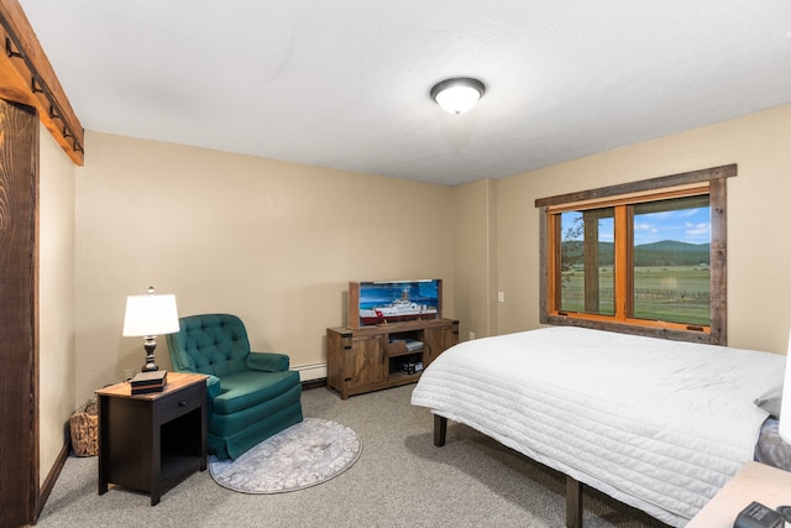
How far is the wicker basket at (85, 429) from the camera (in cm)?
273.8
